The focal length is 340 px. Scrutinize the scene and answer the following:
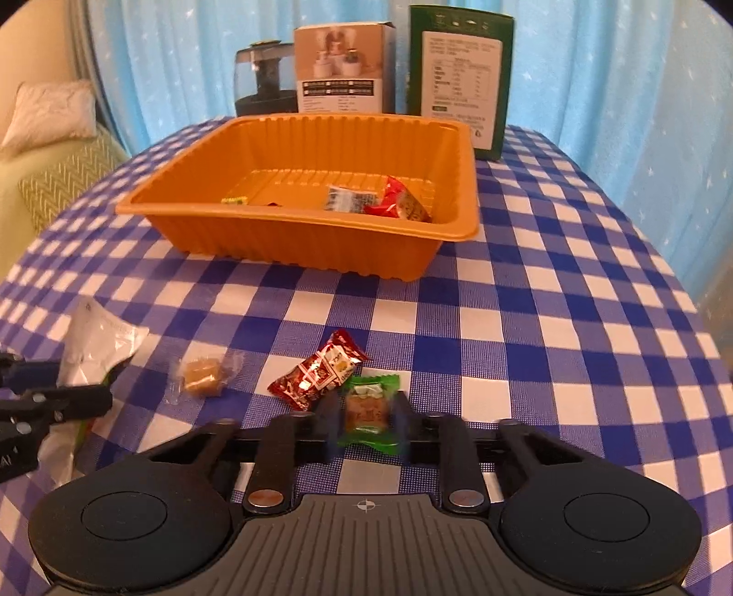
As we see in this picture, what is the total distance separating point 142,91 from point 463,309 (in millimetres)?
1389

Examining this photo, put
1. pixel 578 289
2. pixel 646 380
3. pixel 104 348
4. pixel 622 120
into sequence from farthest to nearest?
1. pixel 622 120
2. pixel 578 289
3. pixel 646 380
4. pixel 104 348

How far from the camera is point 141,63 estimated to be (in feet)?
2.543

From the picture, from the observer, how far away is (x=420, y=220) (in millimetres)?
260

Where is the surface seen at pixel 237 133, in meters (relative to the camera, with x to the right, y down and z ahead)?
(-0.150, -0.215, 0.340)

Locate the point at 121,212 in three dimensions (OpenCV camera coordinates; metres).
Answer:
(-0.194, -0.083, 0.213)

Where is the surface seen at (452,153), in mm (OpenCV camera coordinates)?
(79, -149, 280)

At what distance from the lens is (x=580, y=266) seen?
25.4 cm

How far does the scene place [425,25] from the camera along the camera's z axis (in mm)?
283

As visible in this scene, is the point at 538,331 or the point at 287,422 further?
the point at 538,331

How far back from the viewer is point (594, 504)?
4.7 centimetres

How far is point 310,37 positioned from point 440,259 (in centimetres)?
40.5

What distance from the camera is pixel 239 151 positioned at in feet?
1.146

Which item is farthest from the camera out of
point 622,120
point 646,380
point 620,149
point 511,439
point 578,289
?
point 620,149

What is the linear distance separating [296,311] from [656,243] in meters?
0.839

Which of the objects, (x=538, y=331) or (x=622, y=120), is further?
(x=622, y=120)

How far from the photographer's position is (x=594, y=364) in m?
0.185

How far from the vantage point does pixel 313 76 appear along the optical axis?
418 millimetres

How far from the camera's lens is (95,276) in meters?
0.260

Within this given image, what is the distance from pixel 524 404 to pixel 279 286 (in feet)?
0.585

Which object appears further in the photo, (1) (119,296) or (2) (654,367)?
(1) (119,296)

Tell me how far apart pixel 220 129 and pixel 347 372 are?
32.4 cm

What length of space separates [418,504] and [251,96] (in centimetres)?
64.7
